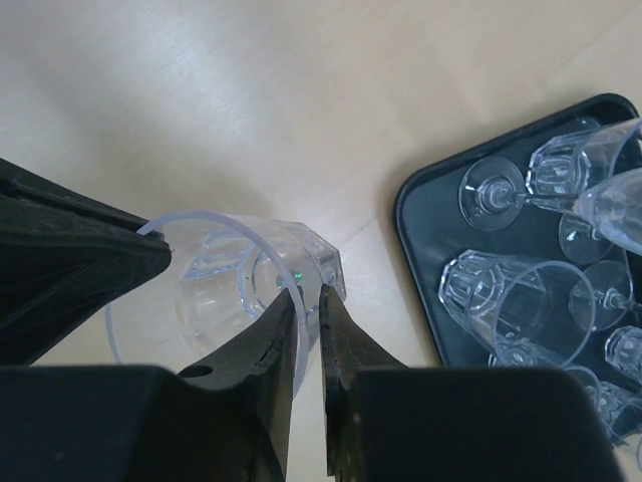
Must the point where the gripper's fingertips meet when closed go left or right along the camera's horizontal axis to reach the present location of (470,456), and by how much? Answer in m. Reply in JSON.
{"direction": "right", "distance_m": 0.016}

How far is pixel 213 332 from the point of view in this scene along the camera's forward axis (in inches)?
7.76

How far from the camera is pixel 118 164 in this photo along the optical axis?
272 millimetres

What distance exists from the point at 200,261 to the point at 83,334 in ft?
0.518

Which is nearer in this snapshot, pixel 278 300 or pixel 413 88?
pixel 278 300

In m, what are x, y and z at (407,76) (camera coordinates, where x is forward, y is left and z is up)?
(0.308, -0.066, 0.130)

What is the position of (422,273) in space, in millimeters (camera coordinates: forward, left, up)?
(339, -85, -25)

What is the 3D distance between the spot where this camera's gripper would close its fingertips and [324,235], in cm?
16.8

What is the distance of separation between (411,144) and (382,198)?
0.161 feet

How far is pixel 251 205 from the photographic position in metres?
0.298

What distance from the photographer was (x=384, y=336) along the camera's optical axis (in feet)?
1.125

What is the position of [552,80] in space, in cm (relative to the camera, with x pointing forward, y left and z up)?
(33.6, -19.7, 14.0)

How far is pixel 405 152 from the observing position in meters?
0.318

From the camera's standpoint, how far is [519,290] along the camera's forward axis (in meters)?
0.360

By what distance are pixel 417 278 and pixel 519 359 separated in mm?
145

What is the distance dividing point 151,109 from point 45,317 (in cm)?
18.9

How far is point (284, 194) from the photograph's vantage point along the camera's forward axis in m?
0.302

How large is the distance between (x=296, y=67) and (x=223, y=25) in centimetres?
5.7

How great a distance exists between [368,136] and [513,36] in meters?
0.148

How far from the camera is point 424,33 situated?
0.999ft

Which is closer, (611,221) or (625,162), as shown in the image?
(611,221)

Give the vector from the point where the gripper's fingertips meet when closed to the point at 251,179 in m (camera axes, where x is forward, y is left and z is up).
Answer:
(0.145, 0.048, 0.067)

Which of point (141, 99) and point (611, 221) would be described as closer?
point (611, 221)

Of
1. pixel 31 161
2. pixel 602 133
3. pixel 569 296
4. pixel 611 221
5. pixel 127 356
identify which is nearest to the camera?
pixel 127 356

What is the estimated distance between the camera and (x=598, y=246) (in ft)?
1.236

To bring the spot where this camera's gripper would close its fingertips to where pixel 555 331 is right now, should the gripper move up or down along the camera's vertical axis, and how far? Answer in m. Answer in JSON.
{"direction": "down", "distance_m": 0.065}

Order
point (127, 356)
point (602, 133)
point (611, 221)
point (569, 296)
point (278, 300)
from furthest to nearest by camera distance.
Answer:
1. point (569, 296)
2. point (602, 133)
3. point (611, 221)
4. point (127, 356)
5. point (278, 300)
